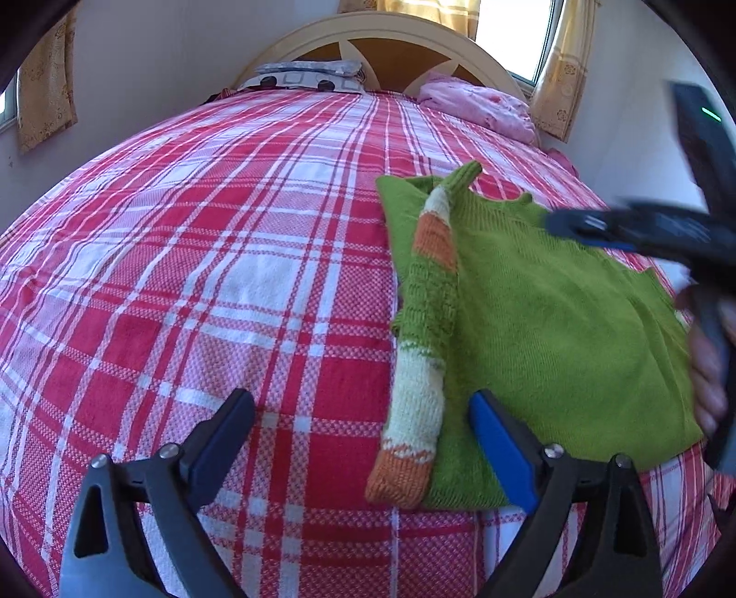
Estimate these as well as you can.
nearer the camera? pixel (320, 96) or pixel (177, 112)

pixel (320, 96)

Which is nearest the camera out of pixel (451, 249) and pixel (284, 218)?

pixel (451, 249)

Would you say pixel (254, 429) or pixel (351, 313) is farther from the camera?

pixel (351, 313)

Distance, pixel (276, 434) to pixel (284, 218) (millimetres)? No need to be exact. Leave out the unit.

154

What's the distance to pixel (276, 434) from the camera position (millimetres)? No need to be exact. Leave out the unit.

100

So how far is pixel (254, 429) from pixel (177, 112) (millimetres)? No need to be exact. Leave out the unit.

2060

